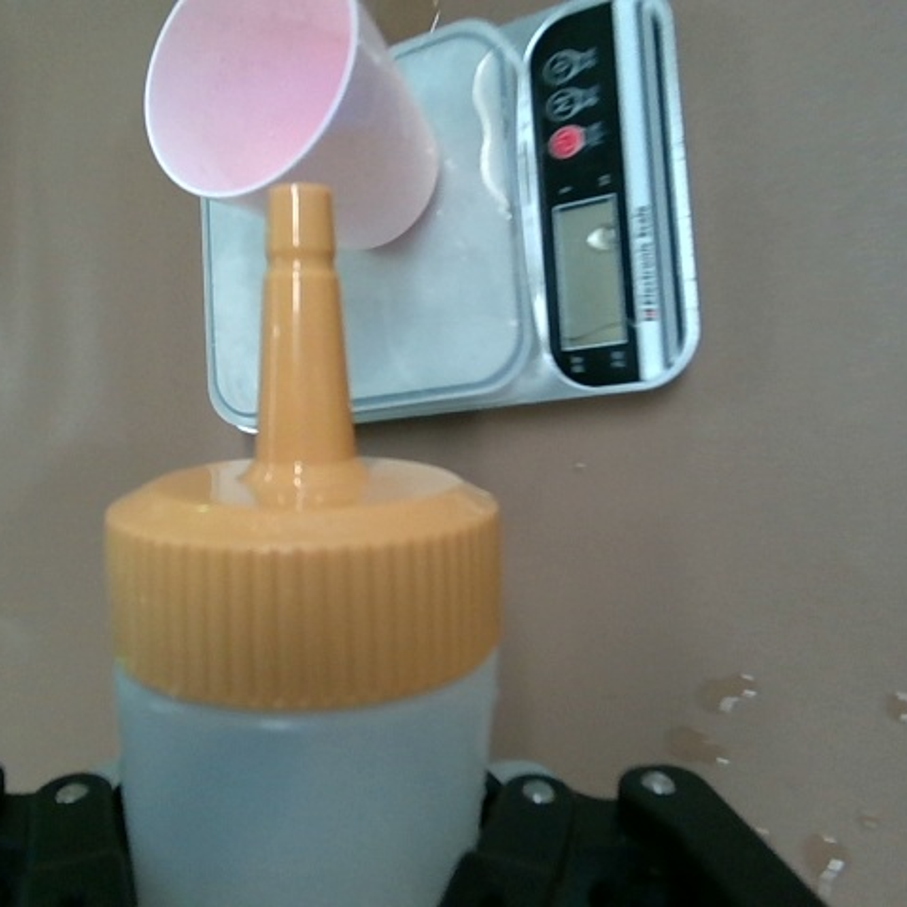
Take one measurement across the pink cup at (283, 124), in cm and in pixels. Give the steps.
Physical size ≈ 9.2 cm
Edge pixels: (148, 124), (426, 124)
Size in pixels = 426 - 148 = 278 px
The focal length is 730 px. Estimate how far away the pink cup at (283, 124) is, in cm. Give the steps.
Depth = focal length * physical size / size in pixels = 730 * 9.2 / 278 = 24.2 cm
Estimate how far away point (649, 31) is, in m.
0.26
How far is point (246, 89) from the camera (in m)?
0.23
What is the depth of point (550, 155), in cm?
27.1
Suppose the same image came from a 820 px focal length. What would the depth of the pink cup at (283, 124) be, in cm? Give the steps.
Depth = focal length * physical size / size in pixels = 820 * 9.2 / 278 = 27.1 cm
